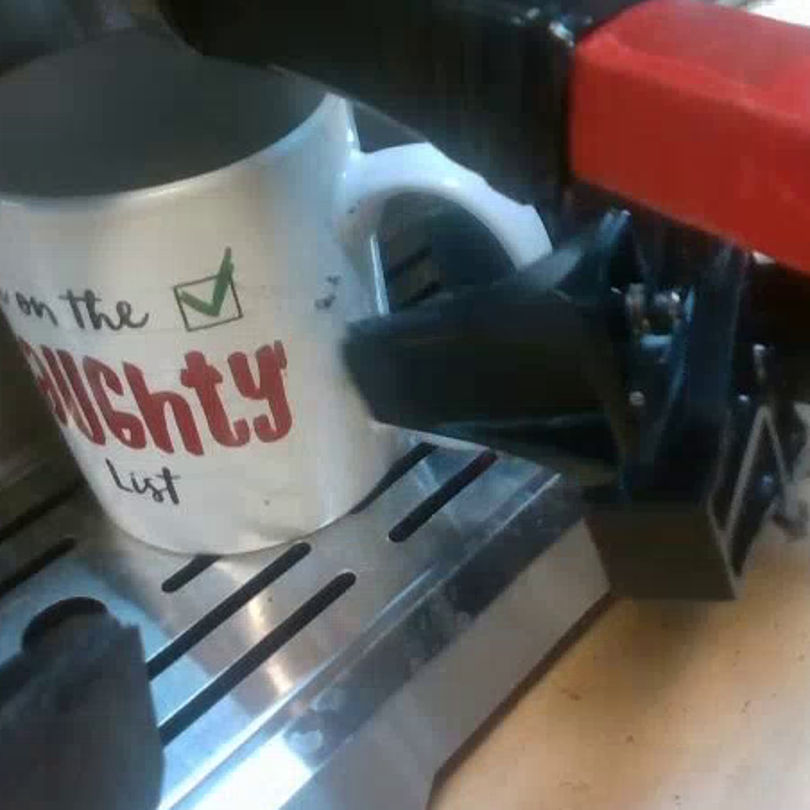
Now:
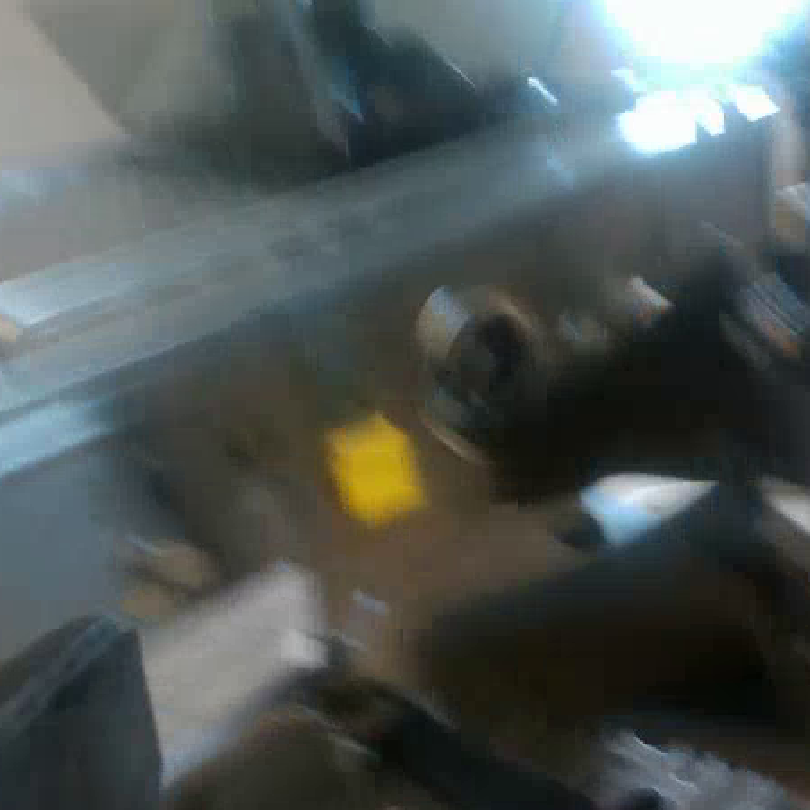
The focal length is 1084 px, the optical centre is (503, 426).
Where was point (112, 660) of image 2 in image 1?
on the gripper
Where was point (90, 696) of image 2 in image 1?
on the gripper
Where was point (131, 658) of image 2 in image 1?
on the gripper
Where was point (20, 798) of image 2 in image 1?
on the gripper
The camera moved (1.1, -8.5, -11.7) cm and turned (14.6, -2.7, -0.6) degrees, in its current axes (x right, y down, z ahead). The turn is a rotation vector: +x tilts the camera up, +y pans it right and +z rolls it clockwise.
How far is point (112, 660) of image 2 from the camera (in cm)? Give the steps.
In image 1: it moves with the camera, so can't triangulate
Estimated depth: about 11.0 cm
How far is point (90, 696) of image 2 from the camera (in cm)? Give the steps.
In image 1: it moves with the camera, so can't triangulate
Estimated depth: about 10.6 cm
